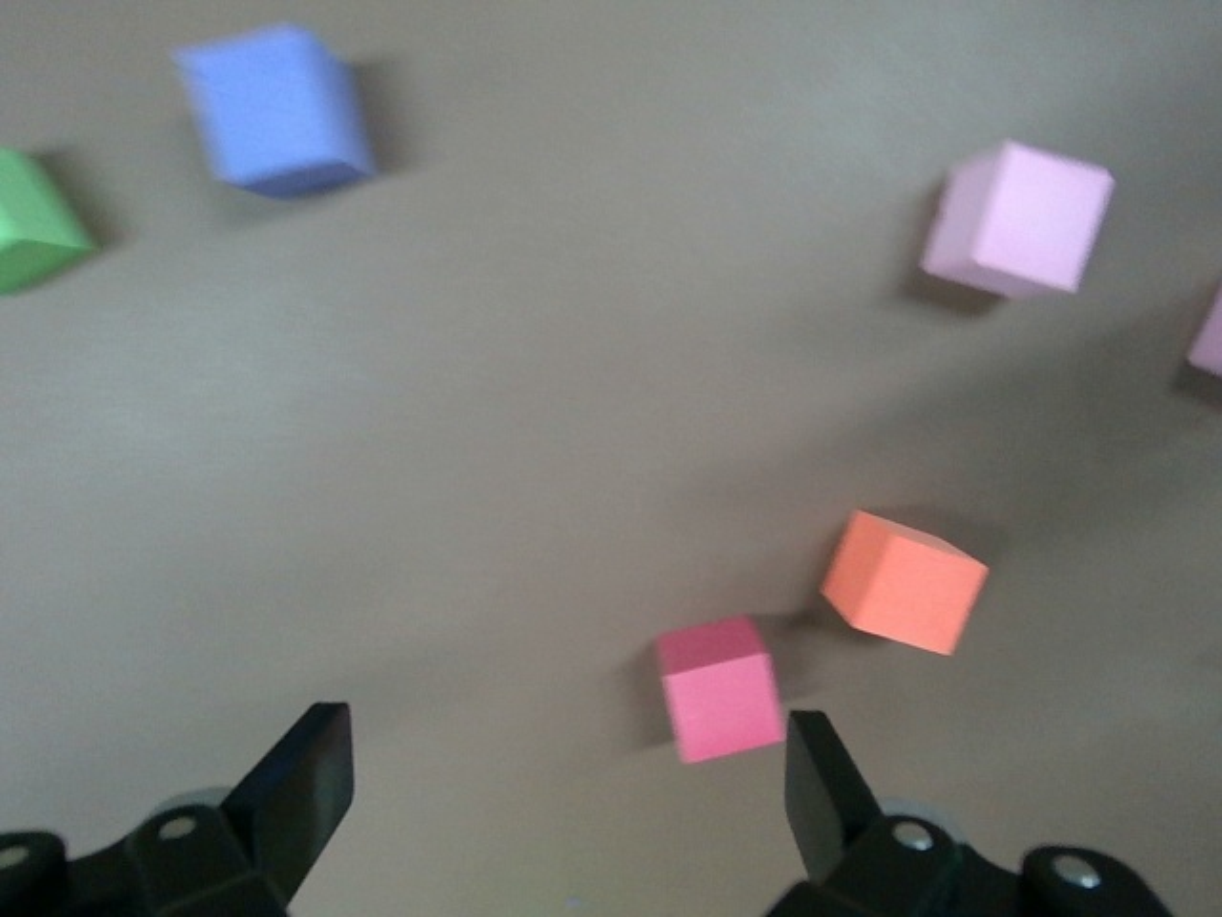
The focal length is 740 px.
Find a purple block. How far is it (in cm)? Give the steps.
Pixel: (1020, 214)
Edges: (942, 196), (1091, 245)
Size in pixels = sqrt((1091 - 942)^2 + (245 - 196)^2) = 157 px
Actual size ≈ 8.5 cm
Depth = focal length * actual size / size in pixels = 740 * 8.5 / 157 = 40.1 cm
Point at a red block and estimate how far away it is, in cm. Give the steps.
Pixel: (718, 682)
Edges: (706, 625), (734, 750)
Size in pixels = sqrt((734 - 706)^2 + (750 - 625)^2) = 128 px
Actual size ≈ 7.6 cm
Depth = focal length * actual size / size in pixels = 740 * 7.6 / 128 = 43.9 cm
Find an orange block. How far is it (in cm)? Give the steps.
Pixel: (902, 583)
Edges: (835, 557), (969, 613)
Size in pixels = sqrt((969 - 835)^2 + (613 - 557)^2) = 145 px
Actual size ≈ 8.3 cm
Depth = focal length * actual size / size in pixels = 740 * 8.3 / 145 = 42.4 cm
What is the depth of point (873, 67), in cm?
42.6
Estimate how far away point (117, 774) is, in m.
0.487
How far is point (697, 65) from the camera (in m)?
0.422
